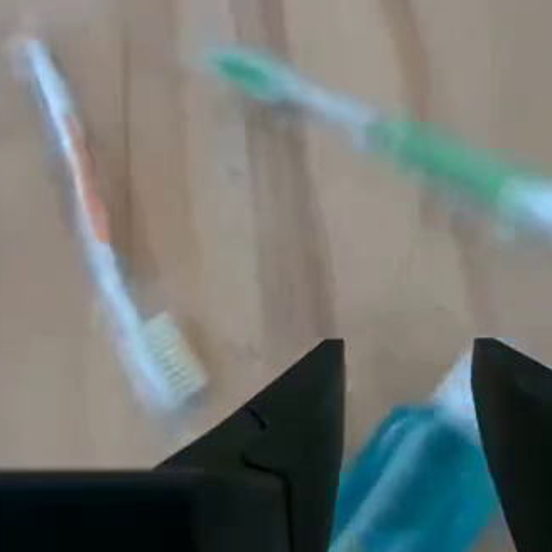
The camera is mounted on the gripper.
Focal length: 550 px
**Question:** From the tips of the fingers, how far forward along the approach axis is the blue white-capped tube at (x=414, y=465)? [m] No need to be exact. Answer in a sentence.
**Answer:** The remaining forward travel before the fingers are even with the blue white-capped tube at (x=414, y=465) is 0.02m.

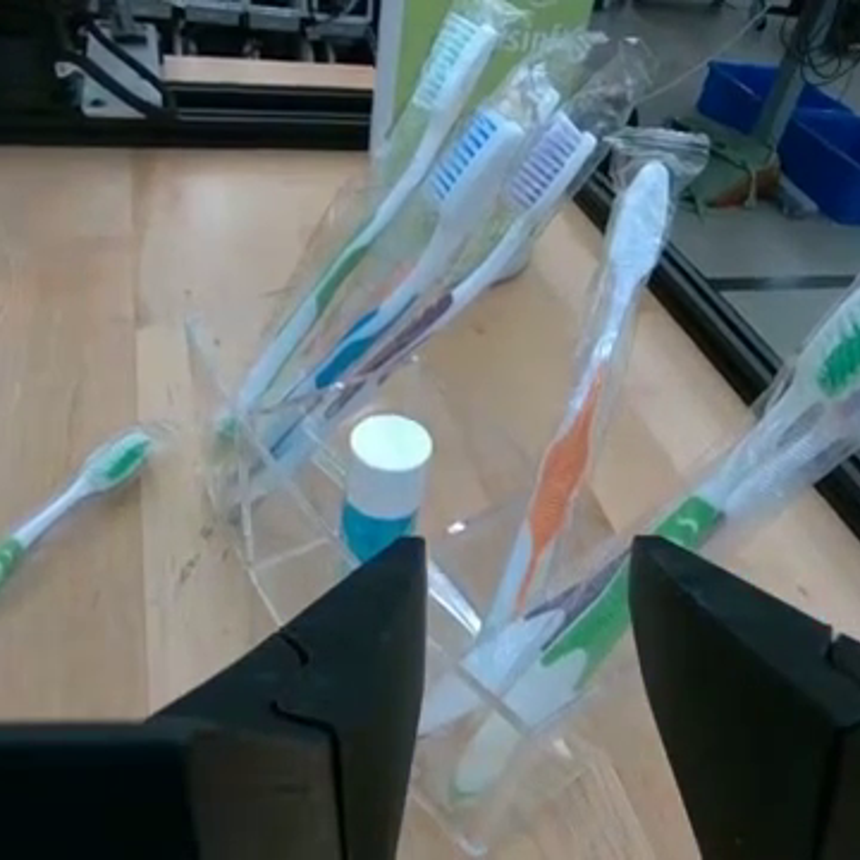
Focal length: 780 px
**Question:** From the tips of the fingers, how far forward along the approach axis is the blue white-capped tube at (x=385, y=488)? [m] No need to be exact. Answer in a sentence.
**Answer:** The remaining forward travel before the fingers are even with the blue white-capped tube at (x=385, y=488) is 0.10m.

